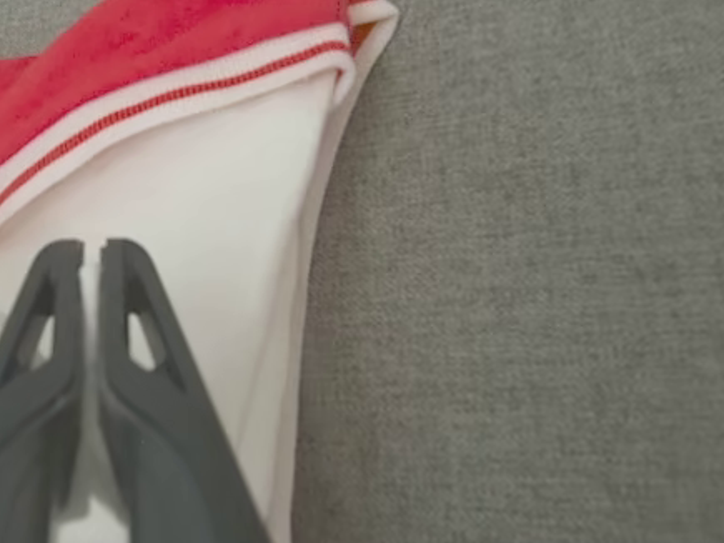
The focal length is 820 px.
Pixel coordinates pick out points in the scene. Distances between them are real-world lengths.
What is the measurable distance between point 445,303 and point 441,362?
1.0 centimetres

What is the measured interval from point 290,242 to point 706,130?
0.07m

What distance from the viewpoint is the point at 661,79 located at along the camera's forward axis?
0.519 ft

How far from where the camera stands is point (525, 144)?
16.0 centimetres

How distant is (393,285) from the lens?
0.516ft

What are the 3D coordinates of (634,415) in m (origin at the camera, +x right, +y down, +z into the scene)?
(0.040, 0.021, 0.144)

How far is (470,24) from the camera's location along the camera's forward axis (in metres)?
0.17

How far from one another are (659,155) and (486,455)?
0.06 meters

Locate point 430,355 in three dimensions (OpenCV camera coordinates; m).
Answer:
(0.011, 0.014, 0.153)

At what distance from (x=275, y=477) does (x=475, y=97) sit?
79 mm

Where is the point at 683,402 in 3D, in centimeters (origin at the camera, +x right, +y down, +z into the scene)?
(4.6, 1.9, 14.4)

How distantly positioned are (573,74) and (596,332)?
0.05 metres

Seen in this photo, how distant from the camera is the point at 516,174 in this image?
0.520ft

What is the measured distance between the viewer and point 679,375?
0.14 metres

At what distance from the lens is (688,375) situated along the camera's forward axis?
0.14m

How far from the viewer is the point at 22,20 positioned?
206 mm

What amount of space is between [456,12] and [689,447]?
8.7 centimetres

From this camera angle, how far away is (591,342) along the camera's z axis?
0.486 ft
